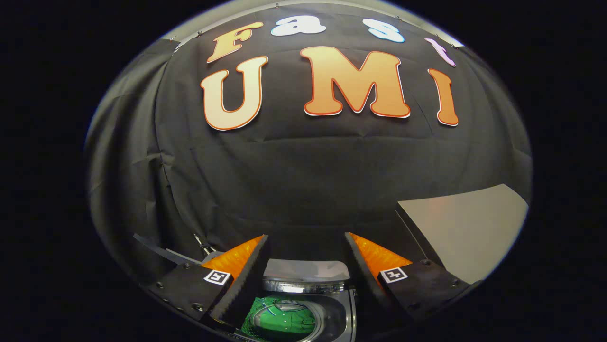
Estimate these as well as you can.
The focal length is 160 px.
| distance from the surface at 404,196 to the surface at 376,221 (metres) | 0.174 |
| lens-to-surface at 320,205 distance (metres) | 0.601 |
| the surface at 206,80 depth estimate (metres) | 0.455 |
